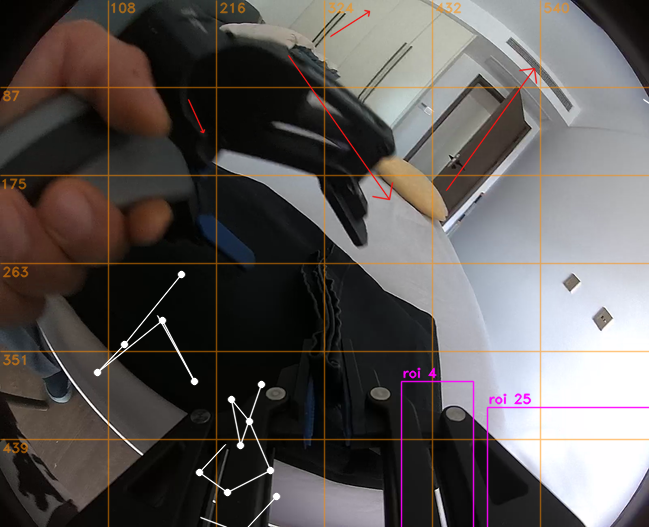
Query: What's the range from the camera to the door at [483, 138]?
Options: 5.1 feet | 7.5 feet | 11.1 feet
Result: 7.5 feet
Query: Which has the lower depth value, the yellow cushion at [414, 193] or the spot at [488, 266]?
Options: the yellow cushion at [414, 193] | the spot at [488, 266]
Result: the yellow cushion at [414, 193]
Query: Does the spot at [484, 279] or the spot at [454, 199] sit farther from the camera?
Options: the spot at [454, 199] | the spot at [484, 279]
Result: the spot at [454, 199]
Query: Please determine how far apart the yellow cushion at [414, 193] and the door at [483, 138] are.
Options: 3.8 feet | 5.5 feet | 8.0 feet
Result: 8.0 feet
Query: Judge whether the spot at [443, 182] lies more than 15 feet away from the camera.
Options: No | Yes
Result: No
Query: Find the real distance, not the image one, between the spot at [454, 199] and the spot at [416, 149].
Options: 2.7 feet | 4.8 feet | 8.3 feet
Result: 2.7 feet
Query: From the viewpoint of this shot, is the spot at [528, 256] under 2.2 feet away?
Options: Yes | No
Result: No
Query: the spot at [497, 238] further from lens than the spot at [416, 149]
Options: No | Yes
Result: No
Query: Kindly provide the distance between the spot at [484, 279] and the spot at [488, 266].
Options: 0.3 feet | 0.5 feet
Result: 0.5 feet
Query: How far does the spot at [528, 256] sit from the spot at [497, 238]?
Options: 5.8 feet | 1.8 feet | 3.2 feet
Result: 1.8 feet
